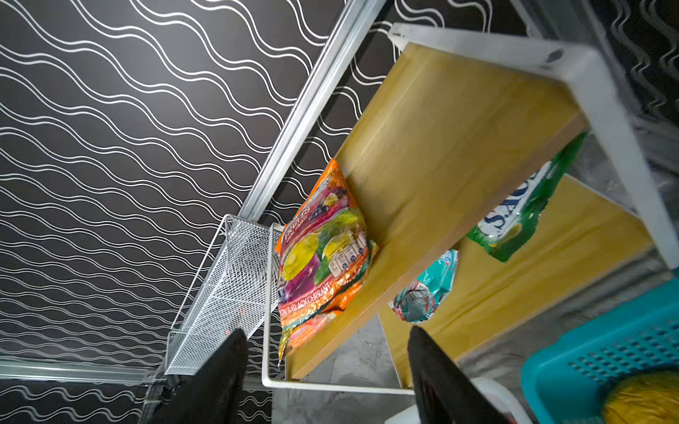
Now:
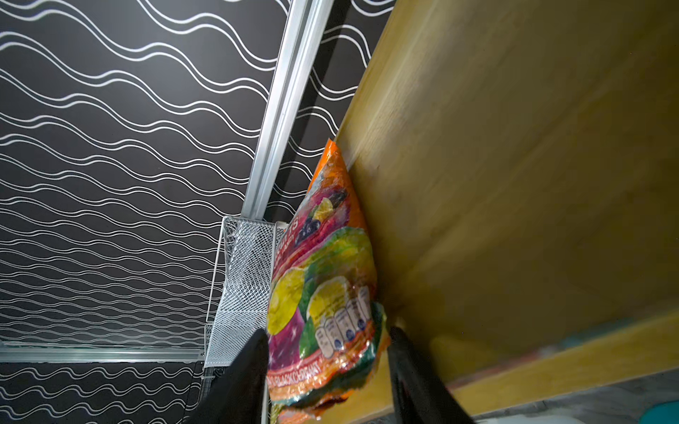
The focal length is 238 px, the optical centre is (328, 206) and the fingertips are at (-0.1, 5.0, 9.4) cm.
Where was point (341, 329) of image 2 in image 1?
[347, 256]
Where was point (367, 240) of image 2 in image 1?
[361, 214]
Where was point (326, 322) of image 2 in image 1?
[337, 255]
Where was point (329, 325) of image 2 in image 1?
[339, 256]
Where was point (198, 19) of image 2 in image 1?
[244, 62]
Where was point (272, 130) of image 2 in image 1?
[283, 149]
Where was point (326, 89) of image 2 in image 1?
[326, 126]
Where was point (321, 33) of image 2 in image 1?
[332, 90]
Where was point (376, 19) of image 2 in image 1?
[367, 87]
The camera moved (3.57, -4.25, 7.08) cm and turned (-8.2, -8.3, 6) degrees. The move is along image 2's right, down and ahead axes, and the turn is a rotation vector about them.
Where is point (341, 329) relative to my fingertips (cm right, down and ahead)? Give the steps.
In image 1: (347, 256)
Lens distortion: small
Corrected for the turn = (347, 256) rotated by (8.2, 8.3, -6) degrees = (385, 218)
Shift in y = 218 − 329 = -111 px
Pixels from centre = 218 − 206 = 12 px
Depth = (focal length × move down − pixels from centre × move ahead) ÷ shift = (238 × (-4.25) − 12 × 7.08) ÷ (-111) = (-1011.5 − 84.96) ÷ (-111) = -1096.46 ÷ (-111) = 9.9 cm
Right of the camera ≈ 0.6 cm
Down from the camera ≈ 4.8 cm
Offset = (right, down, depth) − fingertips = (0.6, 4.8, 9.9) − (-0.1, 5.0, 9.4) = (0.7, -0.2, 0.5) cm
Between the fingers? maybe
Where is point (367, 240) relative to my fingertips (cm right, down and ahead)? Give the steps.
In image 1: (361, 214)
Lens distortion: small
Corrected for the turn = (361, 214) rotated by (8.2, 8.3, -6) degrees = (396, 174)
Shift in y = 174 − 240 = -66 px
Pixels from centre = 174 − 206 = -32 px
Depth = (focal length × move down − pixels from centre × move ahead) ÷ shift = (238 × (-4.25) − (-32) × 7.08) ÷ (-66) = (-1011.5 − (-226.56)) ÷ (-66) = -784.94 ÷ (-66) = 11.9 cm
Right of the camera = (x − centre x) × depth ÷ focal length = (367 − 328) × 11.9 ÷ 238 = 2.0 cm
Down from the camera = (y − centre y) × depth ÷ focal length = (240 − 206) × 11.9 ÷ 238 = 1.7 cm
Offset = (right, down, depth) − fingertips = (2.0, 1.7, 11.9) − (-0.1, 5.0, 9.4) = (2.1, -3.3, 2.5) cm
Between the fingers? no
